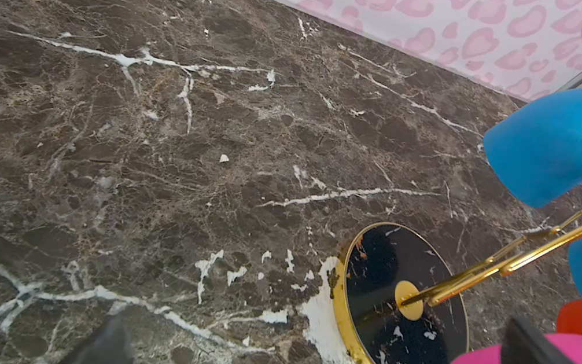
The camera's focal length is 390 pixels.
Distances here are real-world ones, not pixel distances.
* **line length the point at <143, 337> to the point at <320, 127>:** 28.6cm
* **line length the point at <214, 81> to the point at <217, 239>:** 17.7cm
* **line length the point at <350, 13> to the point at <462, 311>:** 46.6cm
* **closest between the point at <462, 311> and the point at <350, 13>:** The point at <462, 311>
* **the point at <214, 81> depth from viewpoint:** 44.7cm
